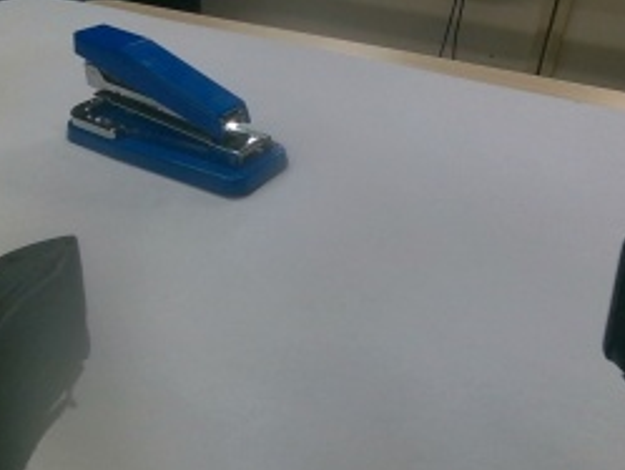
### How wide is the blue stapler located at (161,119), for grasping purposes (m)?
0.057m.

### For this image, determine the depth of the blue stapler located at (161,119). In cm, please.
29.4cm.

